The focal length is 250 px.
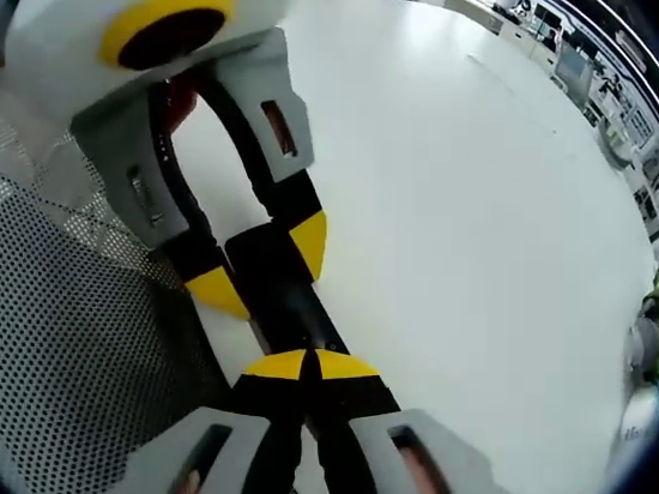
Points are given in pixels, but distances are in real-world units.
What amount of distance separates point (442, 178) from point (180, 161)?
224 mm

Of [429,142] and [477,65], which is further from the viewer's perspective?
[477,65]

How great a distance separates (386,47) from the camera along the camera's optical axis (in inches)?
11.80

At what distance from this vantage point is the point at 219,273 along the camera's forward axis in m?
0.12

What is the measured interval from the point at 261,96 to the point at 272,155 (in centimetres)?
2.5

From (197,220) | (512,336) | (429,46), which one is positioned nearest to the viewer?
(197,220)

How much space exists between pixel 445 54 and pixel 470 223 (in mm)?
376

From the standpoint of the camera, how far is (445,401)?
132mm

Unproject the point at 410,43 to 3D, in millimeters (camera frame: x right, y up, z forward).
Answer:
(153, 356, 324)

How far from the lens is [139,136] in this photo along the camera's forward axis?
0.204 ft

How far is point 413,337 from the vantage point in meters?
0.15

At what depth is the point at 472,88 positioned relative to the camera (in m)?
0.28

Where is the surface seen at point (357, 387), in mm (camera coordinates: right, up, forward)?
(11, -51, 82)

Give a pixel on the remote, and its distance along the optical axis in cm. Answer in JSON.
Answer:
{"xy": [286, 297], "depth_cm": 14.0}

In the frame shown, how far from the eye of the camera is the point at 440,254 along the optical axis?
17.0 centimetres

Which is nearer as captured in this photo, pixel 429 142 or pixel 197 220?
pixel 197 220

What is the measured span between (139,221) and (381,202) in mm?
154

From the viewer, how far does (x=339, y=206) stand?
176mm
